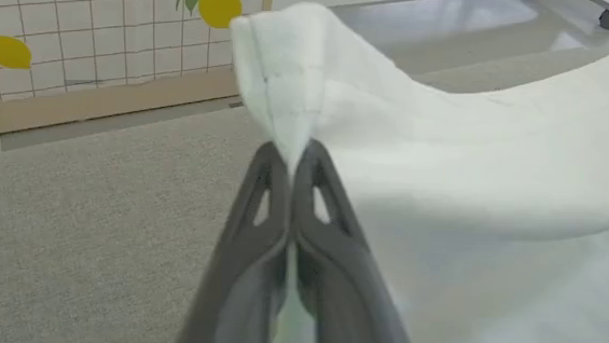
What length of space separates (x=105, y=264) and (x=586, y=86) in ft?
0.872

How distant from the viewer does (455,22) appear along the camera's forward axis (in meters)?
1.464

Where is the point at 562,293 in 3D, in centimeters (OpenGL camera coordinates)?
(15.1, -7.1, -32.7)

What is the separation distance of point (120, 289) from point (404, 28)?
123.5cm

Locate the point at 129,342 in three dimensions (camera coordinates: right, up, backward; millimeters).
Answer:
(-86, -83, -260)

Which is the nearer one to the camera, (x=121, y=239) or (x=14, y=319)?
(x=14, y=319)

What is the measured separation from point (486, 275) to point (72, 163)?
0.275m

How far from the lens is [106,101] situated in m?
0.898

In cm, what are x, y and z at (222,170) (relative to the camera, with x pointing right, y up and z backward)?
(-5.7, 0.1, -36.0)

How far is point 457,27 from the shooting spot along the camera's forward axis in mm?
1440

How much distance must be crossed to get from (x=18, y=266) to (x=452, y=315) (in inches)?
9.35

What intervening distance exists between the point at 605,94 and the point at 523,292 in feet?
0.410

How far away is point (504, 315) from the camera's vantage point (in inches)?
12.14

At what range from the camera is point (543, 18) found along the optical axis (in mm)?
1570

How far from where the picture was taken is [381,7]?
55.96 inches

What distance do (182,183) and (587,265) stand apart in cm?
26.3

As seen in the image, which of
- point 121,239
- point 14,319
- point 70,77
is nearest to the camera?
point 14,319

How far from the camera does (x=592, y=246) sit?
0.359 m

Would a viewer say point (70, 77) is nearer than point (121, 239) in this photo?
No

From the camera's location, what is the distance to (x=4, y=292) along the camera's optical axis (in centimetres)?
26.9

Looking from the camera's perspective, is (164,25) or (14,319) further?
(164,25)

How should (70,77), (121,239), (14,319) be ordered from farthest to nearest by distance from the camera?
1. (70,77)
2. (121,239)
3. (14,319)

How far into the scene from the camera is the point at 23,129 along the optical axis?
85.4 cm
